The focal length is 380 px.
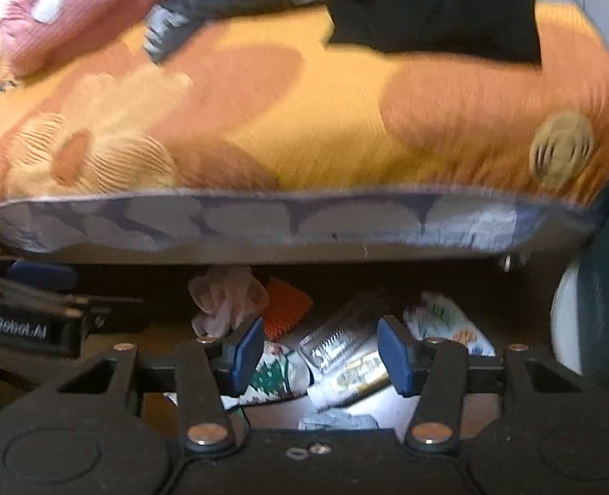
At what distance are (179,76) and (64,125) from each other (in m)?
0.194

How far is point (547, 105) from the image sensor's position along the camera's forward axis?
0.875 feet

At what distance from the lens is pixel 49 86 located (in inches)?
20.91

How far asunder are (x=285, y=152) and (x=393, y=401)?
407 mm

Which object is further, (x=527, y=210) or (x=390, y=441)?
(x=527, y=210)

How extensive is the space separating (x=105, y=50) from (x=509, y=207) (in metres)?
0.641

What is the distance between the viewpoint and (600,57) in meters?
0.267

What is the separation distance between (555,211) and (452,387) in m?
0.340

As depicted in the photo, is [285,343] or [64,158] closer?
[64,158]

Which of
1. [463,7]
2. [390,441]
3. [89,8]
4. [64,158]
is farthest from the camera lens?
[89,8]

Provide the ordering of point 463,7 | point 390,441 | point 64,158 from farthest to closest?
point 64,158 > point 463,7 > point 390,441

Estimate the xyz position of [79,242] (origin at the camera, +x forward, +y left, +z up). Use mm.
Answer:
(518, 350, 5)

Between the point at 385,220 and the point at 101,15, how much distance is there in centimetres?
57.3

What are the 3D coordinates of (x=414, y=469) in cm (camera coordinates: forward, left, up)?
(5.0, -1.6, -3.4)

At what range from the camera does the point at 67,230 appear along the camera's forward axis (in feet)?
1.602

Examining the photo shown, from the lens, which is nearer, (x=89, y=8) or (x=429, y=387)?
(x=429, y=387)

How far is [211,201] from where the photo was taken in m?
0.385

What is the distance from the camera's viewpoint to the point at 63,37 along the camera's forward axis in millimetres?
509

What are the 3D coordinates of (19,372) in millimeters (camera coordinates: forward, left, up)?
(764, 760, -336)

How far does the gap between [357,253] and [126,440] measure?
0.420 meters

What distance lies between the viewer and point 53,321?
12.5 cm

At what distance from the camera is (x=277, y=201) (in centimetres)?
37.1

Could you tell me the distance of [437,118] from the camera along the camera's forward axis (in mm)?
295
